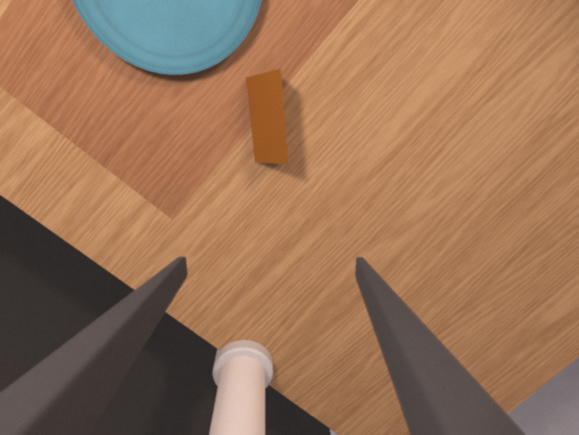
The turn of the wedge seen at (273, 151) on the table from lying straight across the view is 85 deg.
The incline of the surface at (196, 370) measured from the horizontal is 90 deg.
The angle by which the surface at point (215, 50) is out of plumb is 71 deg.
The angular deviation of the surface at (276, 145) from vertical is 38 deg.
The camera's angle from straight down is 16 deg.
